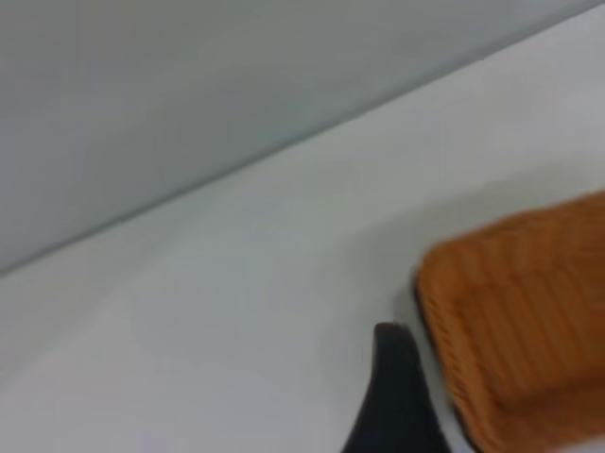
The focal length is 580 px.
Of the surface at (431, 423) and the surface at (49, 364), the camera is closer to the surface at (431, 423).
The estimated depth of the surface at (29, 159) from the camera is 57.3 centimeters.
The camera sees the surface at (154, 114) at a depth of 60.0 centimeters.
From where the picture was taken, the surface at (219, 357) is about 64.1 centimeters away.
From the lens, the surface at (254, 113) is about 66.7 centimeters away.
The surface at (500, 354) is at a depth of 57.0 centimeters.
